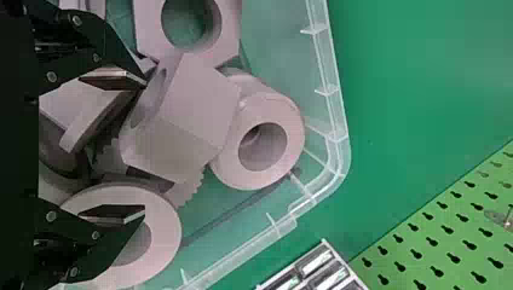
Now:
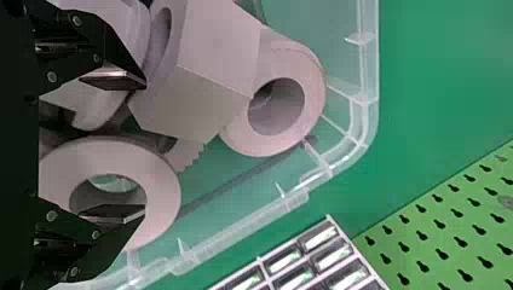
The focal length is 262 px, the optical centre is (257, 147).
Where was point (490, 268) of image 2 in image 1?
[484, 283]
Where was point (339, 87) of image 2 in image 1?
[316, 126]
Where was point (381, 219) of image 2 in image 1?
[376, 239]
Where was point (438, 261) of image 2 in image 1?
[434, 279]
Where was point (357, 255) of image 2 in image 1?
[353, 277]
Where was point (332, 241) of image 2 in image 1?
[328, 264]
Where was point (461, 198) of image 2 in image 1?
[450, 215]
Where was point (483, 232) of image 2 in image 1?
[473, 247]
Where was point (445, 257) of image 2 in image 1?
[441, 275]
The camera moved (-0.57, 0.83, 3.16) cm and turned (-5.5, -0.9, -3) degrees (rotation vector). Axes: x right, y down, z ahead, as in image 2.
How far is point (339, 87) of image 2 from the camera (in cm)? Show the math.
In image 1: (316, 126)
Lens distortion: small
With the camera's turn undone = (316, 126) rotated by (5.5, 0.9, 3) degrees = (323, 104)
Disparity in y = 104 - 87 = 17 px
Pixels from centre = 104 - 147 = -43 px
Depth = (focal length * move down - pixels from centre * move ahead) / disparity = (262 * 0.83 - (-43) * 3.16) / 17 = (217.46 - (-135.88)) / 17 = 353.34 / 17 = 20.8 cm
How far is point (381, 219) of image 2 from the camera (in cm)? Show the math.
In image 1: (376, 239)
Lens distortion: small
With the camera's turn undone = (376, 239) rotated by (5.5, 0.9, 3) degrees = (373, 218)
Disparity in x = 373 - 381 = -8 px, too small to triangulate
Estimated depth ~ 63.4 cm
